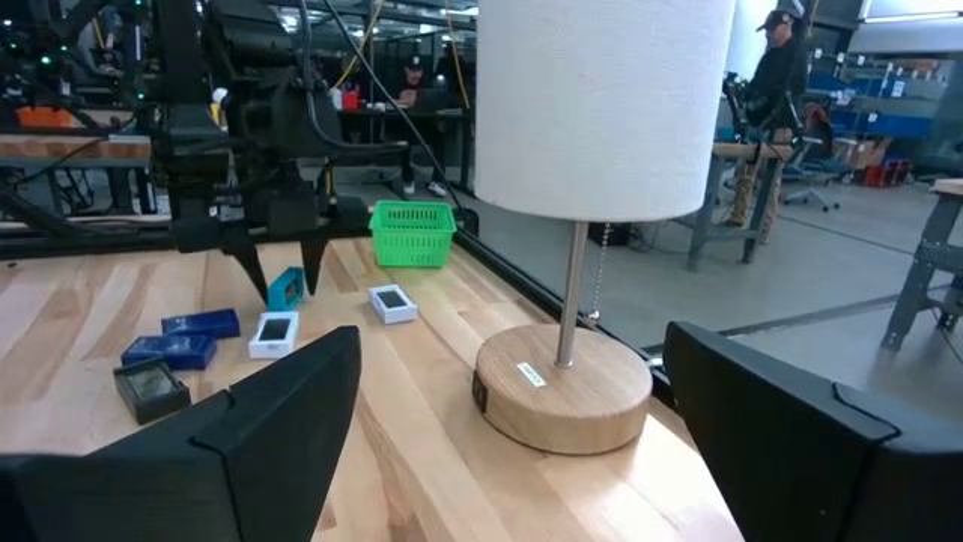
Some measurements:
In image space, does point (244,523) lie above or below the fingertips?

below

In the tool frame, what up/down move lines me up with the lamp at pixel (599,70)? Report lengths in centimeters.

6.4cm up

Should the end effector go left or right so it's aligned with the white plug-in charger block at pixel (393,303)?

left

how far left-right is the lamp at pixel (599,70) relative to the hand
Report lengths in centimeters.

5.3cm to the right

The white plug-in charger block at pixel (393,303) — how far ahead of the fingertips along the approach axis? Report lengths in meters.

around 0.384m

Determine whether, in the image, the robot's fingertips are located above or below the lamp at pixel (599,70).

below

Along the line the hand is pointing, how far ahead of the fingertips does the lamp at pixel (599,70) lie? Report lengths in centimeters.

around 17.7cm

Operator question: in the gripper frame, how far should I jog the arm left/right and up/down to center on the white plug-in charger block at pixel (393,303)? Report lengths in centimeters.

10.0cm to the left / 16.2cm down

